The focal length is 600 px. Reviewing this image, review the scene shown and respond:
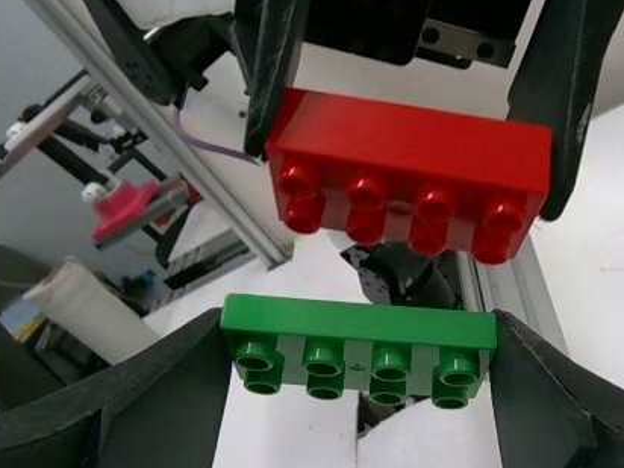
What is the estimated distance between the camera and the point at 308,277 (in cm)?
83.9

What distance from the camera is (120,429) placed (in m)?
0.087

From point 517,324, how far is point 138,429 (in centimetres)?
7.8

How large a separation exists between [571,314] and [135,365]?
1.617 feet

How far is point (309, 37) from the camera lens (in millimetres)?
203

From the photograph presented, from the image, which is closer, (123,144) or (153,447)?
(153,447)

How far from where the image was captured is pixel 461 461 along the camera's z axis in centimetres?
47.1

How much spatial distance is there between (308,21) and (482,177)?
0.335 ft

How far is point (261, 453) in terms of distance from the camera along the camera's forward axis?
634 millimetres

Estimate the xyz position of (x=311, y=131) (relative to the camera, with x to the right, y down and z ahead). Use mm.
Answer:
(0, -23, 133)

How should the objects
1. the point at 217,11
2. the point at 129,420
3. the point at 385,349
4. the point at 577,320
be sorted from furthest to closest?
1. the point at 577,320
2. the point at 217,11
3. the point at 385,349
4. the point at 129,420

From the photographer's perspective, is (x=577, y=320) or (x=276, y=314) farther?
(x=577, y=320)

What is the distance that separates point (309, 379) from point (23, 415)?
2.84 inches

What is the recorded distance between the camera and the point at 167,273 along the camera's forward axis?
46.15 inches

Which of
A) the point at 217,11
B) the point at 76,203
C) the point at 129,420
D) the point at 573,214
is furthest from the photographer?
the point at 76,203

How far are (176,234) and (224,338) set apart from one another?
1.422 metres

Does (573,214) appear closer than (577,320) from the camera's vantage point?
No

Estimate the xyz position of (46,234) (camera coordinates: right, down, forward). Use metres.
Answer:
(-1.178, 0.002, 2.800)

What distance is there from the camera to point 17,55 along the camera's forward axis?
2.345 meters

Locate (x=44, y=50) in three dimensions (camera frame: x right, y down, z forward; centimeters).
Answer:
(-98.0, -67.6, 232.5)

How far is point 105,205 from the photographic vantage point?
4.955 ft

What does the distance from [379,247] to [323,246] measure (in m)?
0.351

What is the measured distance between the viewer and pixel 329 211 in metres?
0.147
